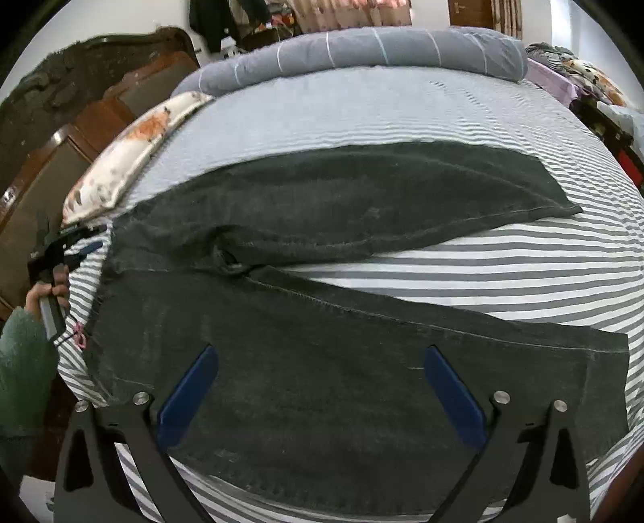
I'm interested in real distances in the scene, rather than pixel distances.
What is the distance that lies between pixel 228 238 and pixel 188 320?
0.10 meters

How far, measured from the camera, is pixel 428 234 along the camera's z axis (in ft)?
0.79

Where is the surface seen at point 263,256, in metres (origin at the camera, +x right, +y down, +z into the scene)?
(-0.060, -0.018, 0.249)

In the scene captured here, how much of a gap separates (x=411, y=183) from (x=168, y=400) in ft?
1.01

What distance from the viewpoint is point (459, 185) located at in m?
0.26

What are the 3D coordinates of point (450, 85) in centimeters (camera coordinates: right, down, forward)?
(36.1, -52.8, 46.5)

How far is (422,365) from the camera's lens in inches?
7.05

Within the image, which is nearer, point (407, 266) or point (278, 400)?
point (278, 400)

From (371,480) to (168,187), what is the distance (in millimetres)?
567

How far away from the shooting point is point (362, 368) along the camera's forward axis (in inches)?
7.44

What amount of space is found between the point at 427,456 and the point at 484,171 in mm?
339

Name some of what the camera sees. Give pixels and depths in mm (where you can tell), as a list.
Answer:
- striped bed sheet (483, 274): 207 mm
- dark wooden headboard (60, 160)
- green sleeve (24, 362)

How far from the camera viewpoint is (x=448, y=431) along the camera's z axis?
14.9cm

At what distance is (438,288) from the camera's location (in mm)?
211

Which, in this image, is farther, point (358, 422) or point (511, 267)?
point (511, 267)

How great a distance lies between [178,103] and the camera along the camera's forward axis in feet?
2.05

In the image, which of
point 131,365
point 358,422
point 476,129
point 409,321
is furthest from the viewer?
point 476,129

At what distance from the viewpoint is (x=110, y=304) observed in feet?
0.95
